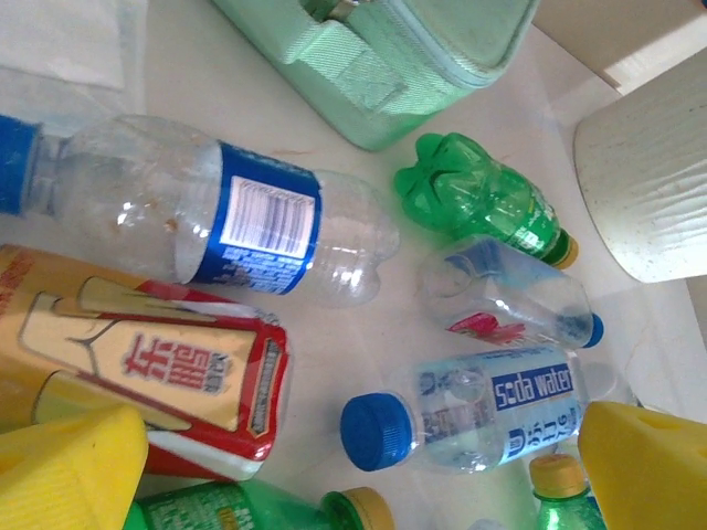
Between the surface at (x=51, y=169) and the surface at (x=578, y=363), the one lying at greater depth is the surface at (x=578, y=363).
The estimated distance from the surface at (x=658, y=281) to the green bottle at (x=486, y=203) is three hundred seventy-one millimetres.
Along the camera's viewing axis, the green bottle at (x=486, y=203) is two hundred sixty-two millimetres out.
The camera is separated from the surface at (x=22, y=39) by one hundred seventy-four millimetres.
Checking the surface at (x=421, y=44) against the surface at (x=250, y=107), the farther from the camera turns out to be the surface at (x=250, y=107).
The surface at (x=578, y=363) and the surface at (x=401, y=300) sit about one hundred fifteen millimetres from each other.
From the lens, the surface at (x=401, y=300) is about two hundred sixty-eight millimetres away.
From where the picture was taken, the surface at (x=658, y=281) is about five hundred three millimetres away.
